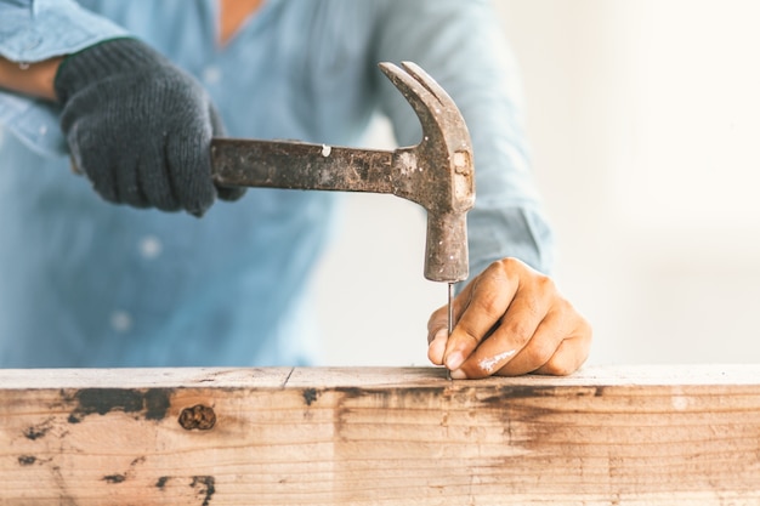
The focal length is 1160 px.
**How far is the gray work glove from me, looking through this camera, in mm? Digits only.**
760

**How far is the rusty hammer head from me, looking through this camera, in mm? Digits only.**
649

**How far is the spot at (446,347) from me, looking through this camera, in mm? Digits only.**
663

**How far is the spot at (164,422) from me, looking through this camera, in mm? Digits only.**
635

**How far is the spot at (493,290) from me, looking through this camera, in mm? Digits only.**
673

